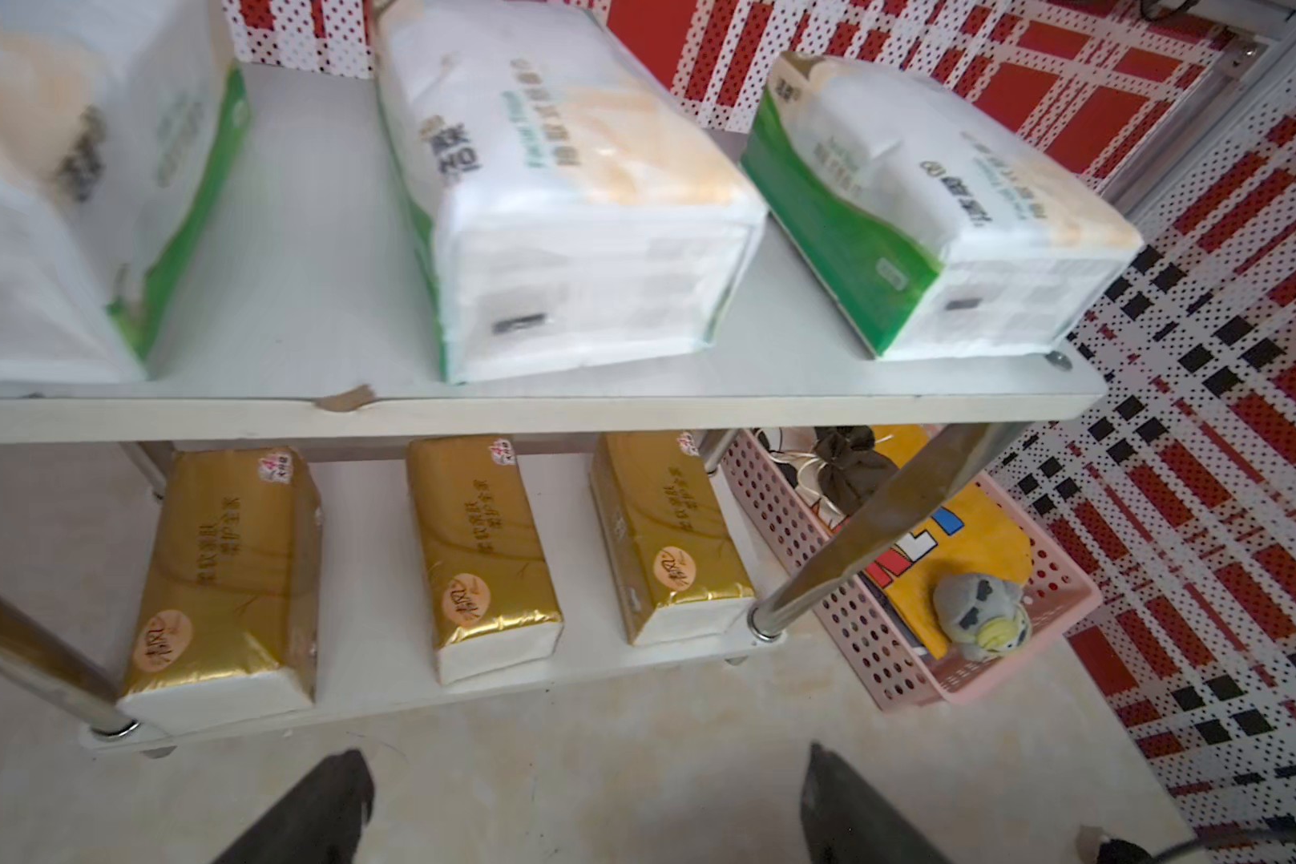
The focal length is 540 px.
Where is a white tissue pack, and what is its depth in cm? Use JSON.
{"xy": [960, 245], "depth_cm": 17.2}
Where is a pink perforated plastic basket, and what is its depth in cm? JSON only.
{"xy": [1061, 595], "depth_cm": 55.5}
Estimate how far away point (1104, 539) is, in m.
0.629
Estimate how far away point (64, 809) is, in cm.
35.5
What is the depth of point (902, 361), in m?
0.213
